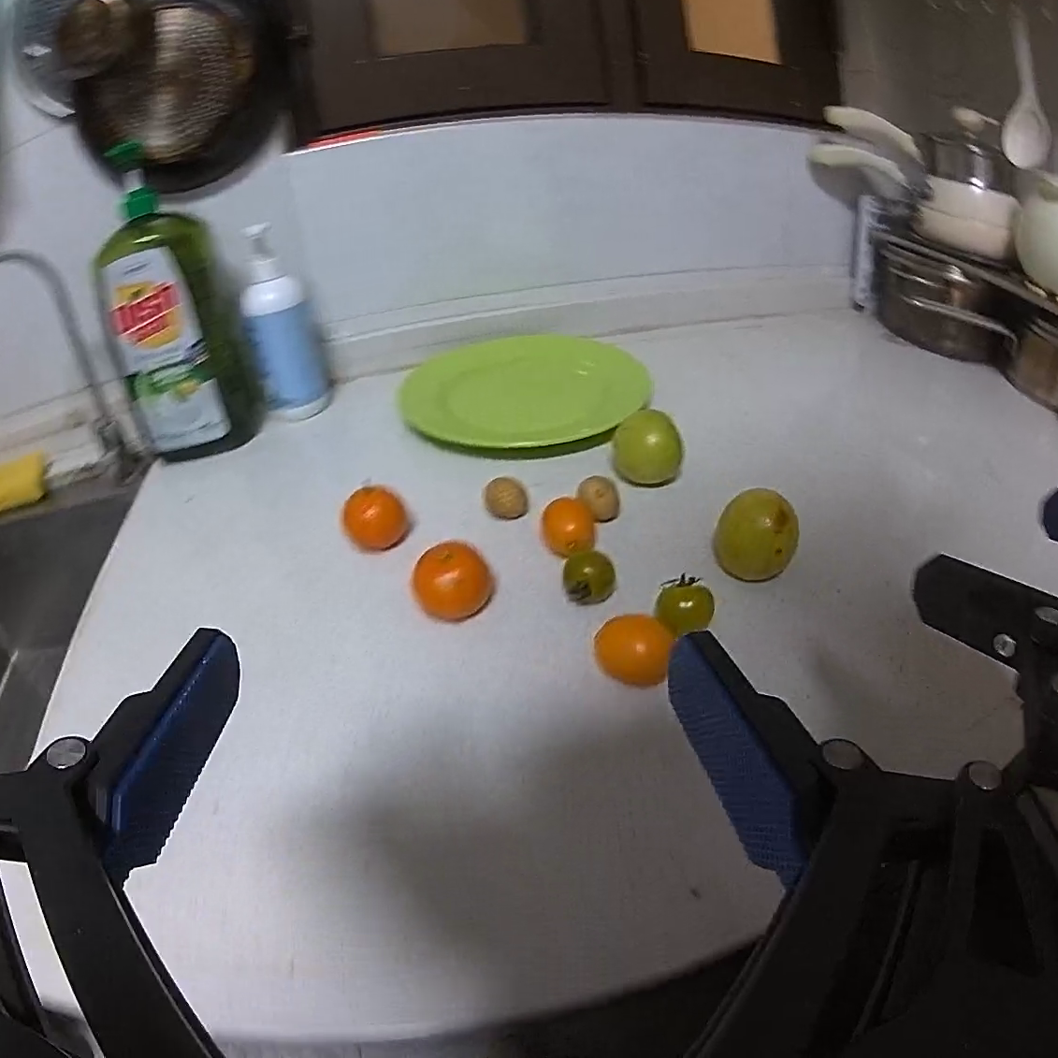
[request] In a horizontally flipped copy of this photo, which side would the green dish soap bottle seen at (169, 321) be on compared with the orange seen at (450, 578), left or right? Format: JSON
[reply] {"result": "right"}
[request] After img = np.flipud(img), which side of the green dish soap bottle seen at (169, 321) is the orange seen at (450, 578) on, left or right? Format: JSON
[reply] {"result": "right"}
[request] Applying a synthetic depth-of-field filter focused right near the lens, which would lose less detail, the orange seen at (450, 578) or the green dish soap bottle seen at (169, 321)? Format: JSON
[reply] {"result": "the orange"}
